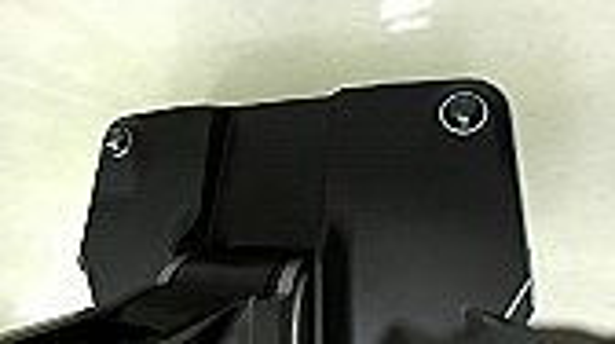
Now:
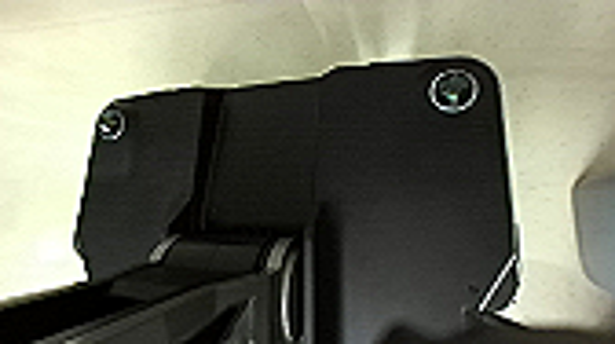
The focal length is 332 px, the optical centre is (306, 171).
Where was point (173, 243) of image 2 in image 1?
[180, 265]
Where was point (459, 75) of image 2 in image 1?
[468, 97]
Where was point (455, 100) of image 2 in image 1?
[466, 122]
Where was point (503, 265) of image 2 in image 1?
[517, 290]
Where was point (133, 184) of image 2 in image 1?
[140, 202]
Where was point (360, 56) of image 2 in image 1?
[367, 78]
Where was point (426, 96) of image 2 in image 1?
[437, 118]
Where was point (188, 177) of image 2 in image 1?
[195, 196]
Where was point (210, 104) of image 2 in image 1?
[217, 122]
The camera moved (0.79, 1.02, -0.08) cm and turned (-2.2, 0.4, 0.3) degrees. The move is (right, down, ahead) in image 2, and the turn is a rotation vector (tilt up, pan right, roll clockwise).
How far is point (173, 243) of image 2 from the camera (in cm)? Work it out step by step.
Same point in image 1: (180, 265)
Lens distortion: small
Without the rotation = (180, 265) rotated by (2.2, -0.4, -0.3) degrees = (179, 252)
Parallax in y = 252 - 243 = 9 px, too small to triangulate
Depth by eye ≈ 40.5 cm
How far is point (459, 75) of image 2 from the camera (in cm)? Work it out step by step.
Same point in image 1: (468, 97)
Lens distortion: small
Without the rotation = (468, 97) rotated by (2.2, -0.4, -0.3) degrees = (466, 83)
Parallax in y = 83 - 75 = 8 px, too small to triangulate
Depth by eye ≈ 39.9 cm
